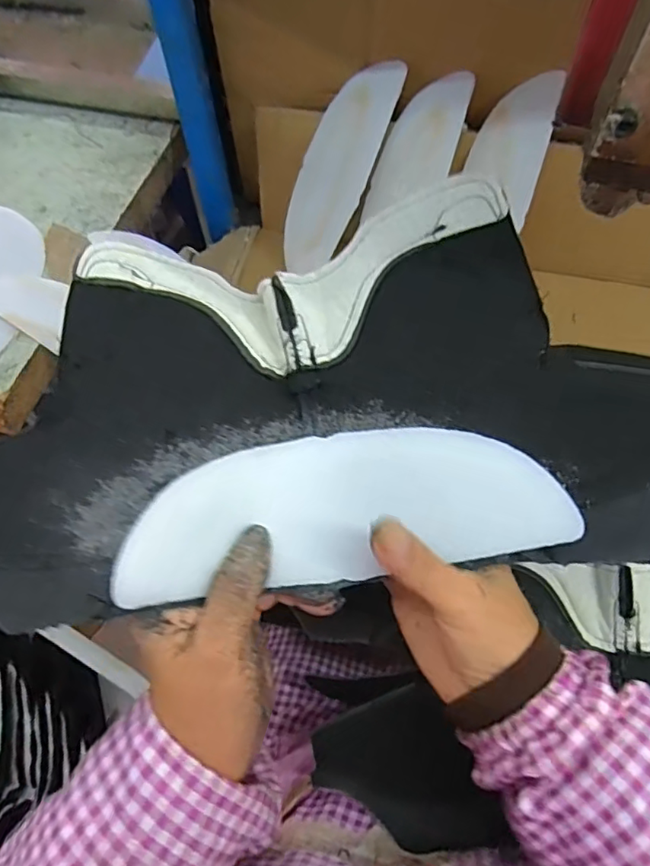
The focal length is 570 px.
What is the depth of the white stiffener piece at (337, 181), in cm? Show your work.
Edge pixels: (377, 64), (295, 273)
Physical span ≈ 21.6 cm
Span in the image = √((377 - 295)² + (273 - 64)²) = 225 px
Distance from the camera = focal length · physical span / span in the image = 570 · 21.6 / 225 = 54.7 cm
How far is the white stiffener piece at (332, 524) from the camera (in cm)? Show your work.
Edge pixels: (112, 563), (579, 509)
Physical span ≈ 22.9 cm
Span in the image = √((579 - 112)² + (563 - 509)²) = 470 px
Distance from the camera = focal length · physical span / span in the image = 570 · 22.9 / 470 = 27.8 cm
